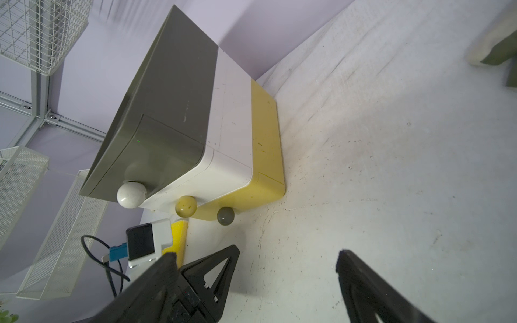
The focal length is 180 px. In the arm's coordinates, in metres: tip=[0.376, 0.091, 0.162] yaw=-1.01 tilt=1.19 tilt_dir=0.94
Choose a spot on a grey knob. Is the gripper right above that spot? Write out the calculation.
Grey knob: pixel (225, 214)
Where the gripper would land: (356, 273)
Gap right in the picture ≈ -0.162 m
Gap up in the picture ≈ 0.078 m
Picture right, in the arm's axes = (cos(yaw), sin(yaw)) = (cos(-1.01), sin(-1.01)) = (0.532, -0.847)
Picture up, in the arm's axes = (-sin(yaw), cos(yaw)) = (0.847, 0.532)
Move = gap right * picture right + gap up * picture up = -0.162 * (0.532, -0.847) + 0.078 * (0.847, 0.532) = (-0.020, 0.179) m
Target = tip + move = (0.376, 0.091) + (-0.020, 0.179) = (0.356, 0.270) m
Distance to move = sqrt((-0.020)^2 + 0.179^2) = 0.180 m
Lined up (within 0.02 m)? 0.180 >= 0.02, so no
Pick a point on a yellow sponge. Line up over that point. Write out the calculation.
Yellow sponge: pixel (178, 227)
Where the gripper would land: (356, 273)
Gap right in the picture ≈ -0.376 m
Gap up in the picture ≈ 0.098 m
Picture right, in the arm's axes = (cos(yaw), sin(yaw)) = (cos(-1.01), sin(-1.01)) = (0.532, -0.847)
Picture up, in the arm's axes = (-sin(yaw), cos(yaw)) = (0.847, 0.532)
Move = gap right * picture right + gap up * picture up = -0.376 * (0.532, -0.847) + 0.098 * (0.847, 0.532) = (-0.117, 0.371) m
Target = tip + move = (0.376, 0.091) + (-0.117, 0.371) = (0.259, 0.462) m
Distance to move = sqrt((-0.117)^2 + 0.371^2) = 0.389 m
Lined up already (within 0.02 m)? 0.389 >= 0.02, so no
